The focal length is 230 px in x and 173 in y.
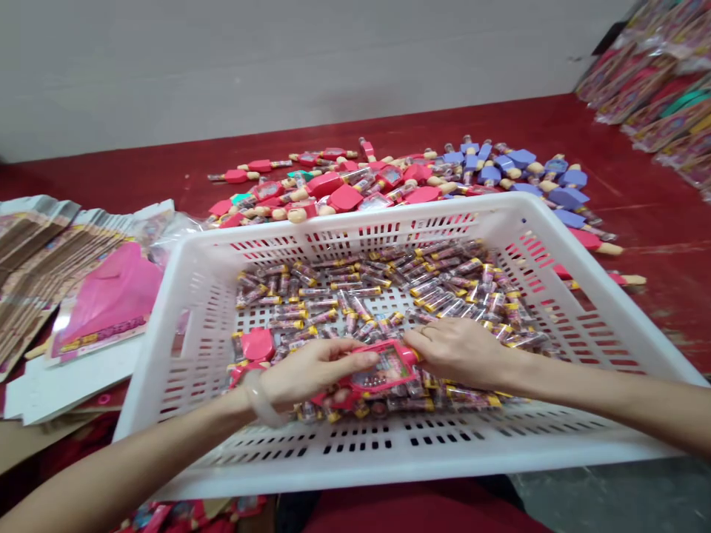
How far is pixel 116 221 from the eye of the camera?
646 mm

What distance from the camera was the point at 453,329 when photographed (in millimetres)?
247

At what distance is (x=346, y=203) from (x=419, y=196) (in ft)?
0.526

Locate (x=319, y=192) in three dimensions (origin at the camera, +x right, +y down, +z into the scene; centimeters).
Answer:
(-7.7, -20.2, 47.8)

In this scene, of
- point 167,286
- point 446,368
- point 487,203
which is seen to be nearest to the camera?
point 446,368

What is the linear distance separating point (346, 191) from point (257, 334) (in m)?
0.518

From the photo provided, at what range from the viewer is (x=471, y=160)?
66.8 cm

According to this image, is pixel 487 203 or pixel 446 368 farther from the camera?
pixel 487 203

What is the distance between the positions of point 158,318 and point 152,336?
0.032m

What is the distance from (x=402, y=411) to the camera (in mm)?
361

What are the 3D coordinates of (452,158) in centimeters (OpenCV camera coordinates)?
(28.5, -42.5, 70.9)

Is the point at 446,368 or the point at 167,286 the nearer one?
the point at 446,368

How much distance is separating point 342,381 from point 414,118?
3.713 ft

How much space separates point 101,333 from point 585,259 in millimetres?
872

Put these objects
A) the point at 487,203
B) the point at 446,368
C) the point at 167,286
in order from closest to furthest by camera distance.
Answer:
the point at 446,368 → the point at 167,286 → the point at 487,203

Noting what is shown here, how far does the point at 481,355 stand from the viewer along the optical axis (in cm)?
22.5

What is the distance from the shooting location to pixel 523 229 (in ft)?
1.351

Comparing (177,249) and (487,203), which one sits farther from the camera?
(487,203)

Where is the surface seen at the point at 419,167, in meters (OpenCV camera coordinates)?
(0.156, -0.324, 0.584)

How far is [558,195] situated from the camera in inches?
23.22

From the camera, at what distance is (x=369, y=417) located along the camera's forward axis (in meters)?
0.349

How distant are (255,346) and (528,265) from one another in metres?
0.654

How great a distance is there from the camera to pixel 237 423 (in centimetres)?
19.6
